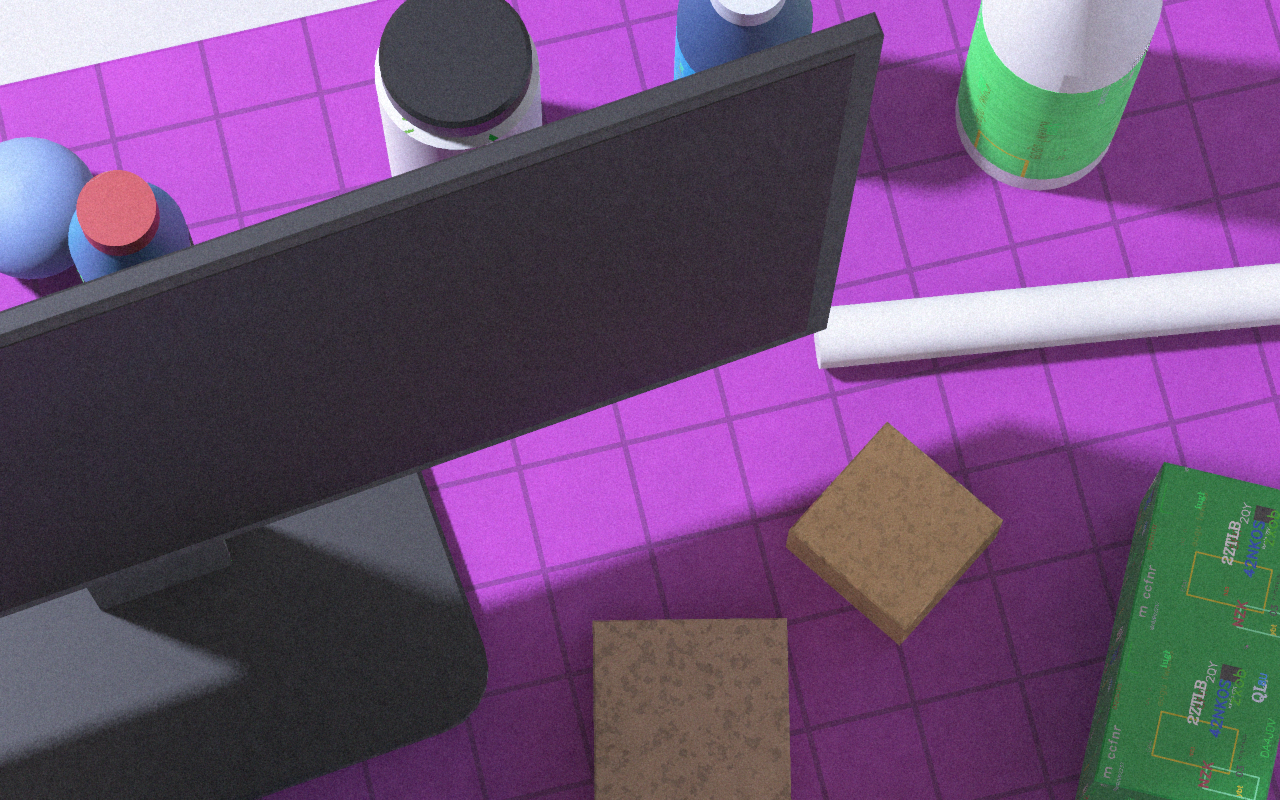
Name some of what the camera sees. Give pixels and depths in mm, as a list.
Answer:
- ball (37,206): 1579 mm
- box (893,533): 1571 mm

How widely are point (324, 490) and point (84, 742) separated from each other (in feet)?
0.54

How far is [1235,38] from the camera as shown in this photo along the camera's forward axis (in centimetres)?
165.8

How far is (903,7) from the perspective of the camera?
1.66 meters

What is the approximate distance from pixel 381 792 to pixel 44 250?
25.2cm

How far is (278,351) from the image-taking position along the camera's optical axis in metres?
1.29

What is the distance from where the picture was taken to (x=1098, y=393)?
1.62 metres

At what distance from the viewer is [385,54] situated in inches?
59.50

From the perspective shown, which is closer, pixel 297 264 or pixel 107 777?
pixel 297 264

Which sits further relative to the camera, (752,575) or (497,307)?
(752,575)

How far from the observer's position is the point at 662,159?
48.94 inches

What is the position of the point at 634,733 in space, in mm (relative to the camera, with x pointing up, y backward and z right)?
(-130, -1561, -2)

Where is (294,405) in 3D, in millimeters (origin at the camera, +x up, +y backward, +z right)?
(-2, -1361, -117)

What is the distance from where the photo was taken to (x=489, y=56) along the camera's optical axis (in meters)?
1.51

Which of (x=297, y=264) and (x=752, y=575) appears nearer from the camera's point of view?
(x=297, y=264)

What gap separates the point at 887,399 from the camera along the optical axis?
161.8cm

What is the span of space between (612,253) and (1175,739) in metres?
0.33

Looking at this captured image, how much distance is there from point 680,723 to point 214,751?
183mm
